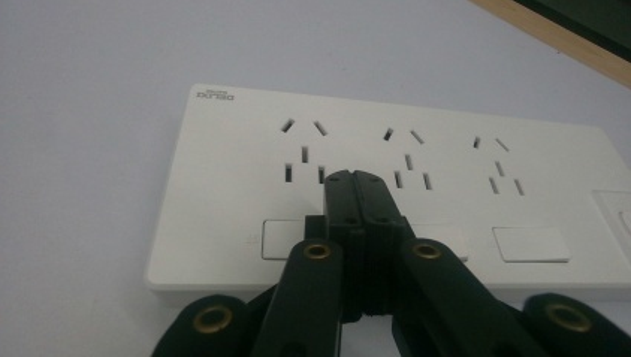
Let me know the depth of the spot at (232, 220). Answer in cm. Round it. approximately 11 centimetres
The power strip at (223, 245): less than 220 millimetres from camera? yes
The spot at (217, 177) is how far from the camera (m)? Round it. approximately 0.12 metres
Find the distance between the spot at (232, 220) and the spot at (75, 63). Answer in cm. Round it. approximately 13 centimetres
